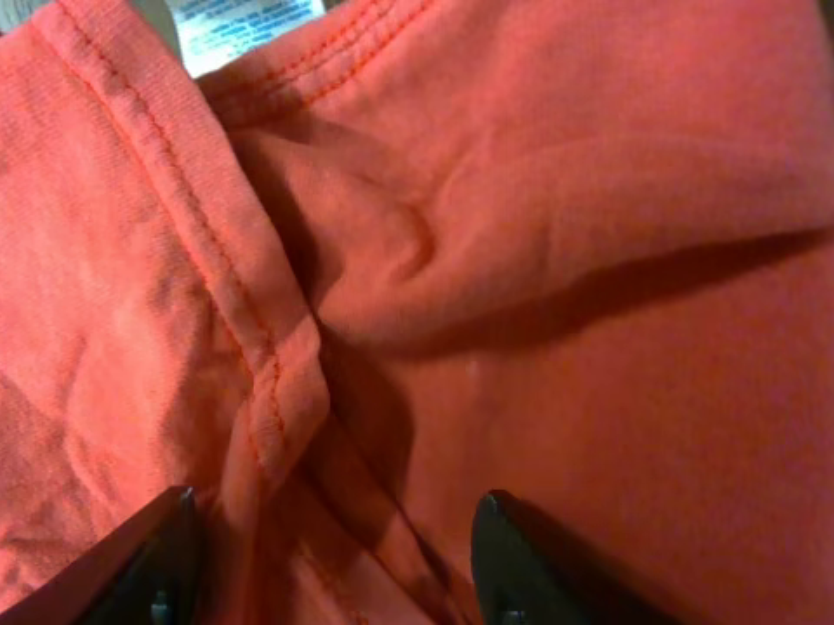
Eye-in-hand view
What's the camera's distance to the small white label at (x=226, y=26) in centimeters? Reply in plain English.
The z-distance from the camera to the small white label at (x=226, y=26) is 11.8 centimeters.
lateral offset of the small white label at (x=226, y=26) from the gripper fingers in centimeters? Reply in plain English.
The side offset from the fingertips to the small white label at (x=226, y=26) works out to 2.3 centimeters left.
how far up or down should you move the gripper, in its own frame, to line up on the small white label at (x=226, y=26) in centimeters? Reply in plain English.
In the eye-in-hand camera, the up/down gap between the gripper's aim and the small white label at (x=226, y=26) is 7.7 centimeters up.
